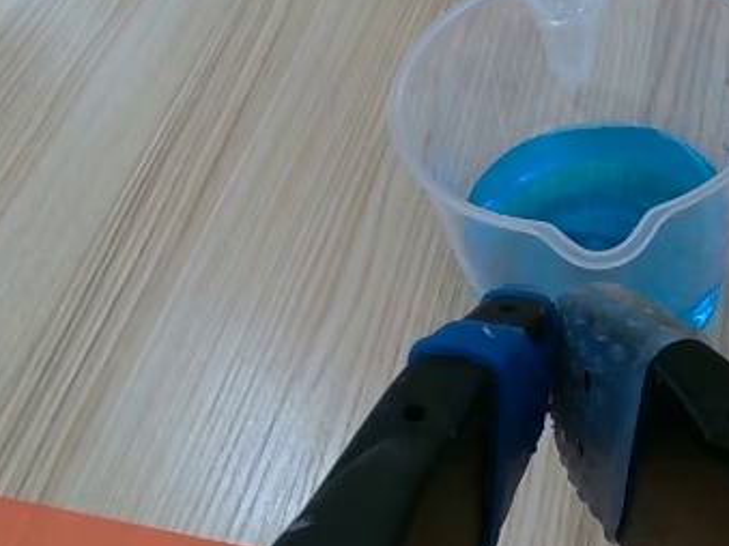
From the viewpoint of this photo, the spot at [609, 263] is 17.2 centimetres away.
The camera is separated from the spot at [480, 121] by 25.0 centimetres.
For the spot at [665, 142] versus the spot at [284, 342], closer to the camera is the spot at [665, 142].
